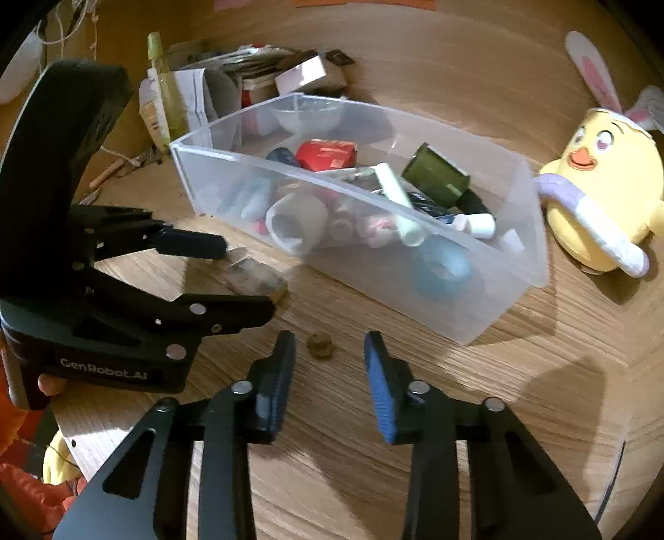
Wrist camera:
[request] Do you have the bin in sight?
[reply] Yes.
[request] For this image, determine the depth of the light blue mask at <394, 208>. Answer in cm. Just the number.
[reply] Not visible.
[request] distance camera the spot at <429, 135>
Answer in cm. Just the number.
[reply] 19.7
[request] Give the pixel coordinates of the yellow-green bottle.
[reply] <166, 92>
